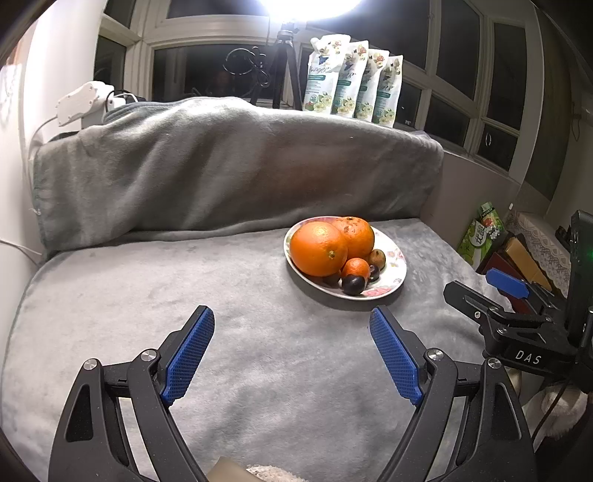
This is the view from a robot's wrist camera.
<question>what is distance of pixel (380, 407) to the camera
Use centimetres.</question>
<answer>Approximately 16.2 cm</answer>
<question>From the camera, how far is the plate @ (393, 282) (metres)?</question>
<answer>Approximately 0.273 m</answer>
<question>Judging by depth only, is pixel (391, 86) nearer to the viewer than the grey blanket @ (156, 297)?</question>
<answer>No</answer>
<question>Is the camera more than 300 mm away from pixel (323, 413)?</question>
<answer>No</answer>
